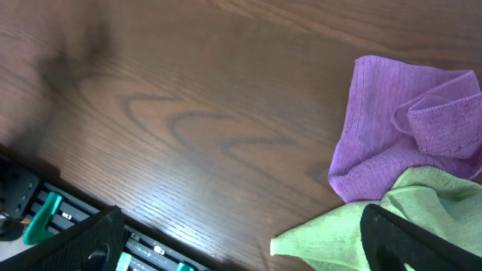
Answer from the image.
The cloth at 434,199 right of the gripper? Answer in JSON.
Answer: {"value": true}
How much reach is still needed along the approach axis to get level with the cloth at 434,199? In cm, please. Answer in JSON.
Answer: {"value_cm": 16.3}
